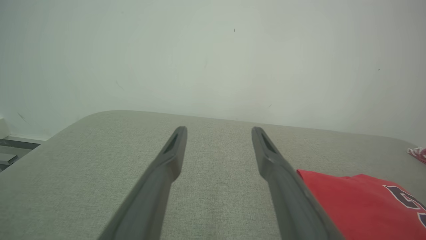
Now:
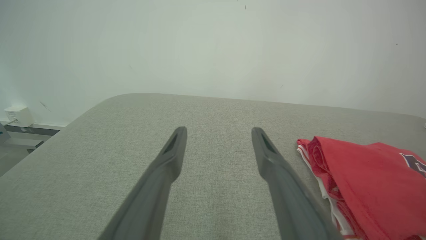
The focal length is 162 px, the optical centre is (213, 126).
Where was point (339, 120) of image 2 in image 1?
[325, 146]
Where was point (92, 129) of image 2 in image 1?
[64, 152]
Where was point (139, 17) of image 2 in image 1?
[127, 34]
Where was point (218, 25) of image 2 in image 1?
[207, 46]
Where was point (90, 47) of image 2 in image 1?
[75, 60]
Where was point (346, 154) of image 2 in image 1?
[331, 190]
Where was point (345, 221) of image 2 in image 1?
out of view
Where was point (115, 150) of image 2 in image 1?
[85, 180]
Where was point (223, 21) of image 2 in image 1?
[212, 42]
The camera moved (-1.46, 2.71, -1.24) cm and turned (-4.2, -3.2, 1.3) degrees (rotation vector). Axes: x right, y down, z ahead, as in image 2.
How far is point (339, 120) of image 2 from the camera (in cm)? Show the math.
Match in image 1: (325, 146)
Lens distortion: small
With the camera's turn undone = (325, 146) rotated by (4.2, 3.2, -1.3) degrees = (339, 132)
Shift in y = 132 - 120 = 12 px
Pixels from centre = 132 - 126 = 6 px
Depth = (focal length × move down - pixels from centre × move ahead) / shift = (162 × 2.71 - 6 × (-1.24)) / 12 = (439.02 - (-7.44)) / 12 = 446.46 / 12 = 37.2 cm
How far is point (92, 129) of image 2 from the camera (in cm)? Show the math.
Match in image 1: (64, 152)
Lens distortion: too large to triangulate
Depth ≈ 31.2 cm
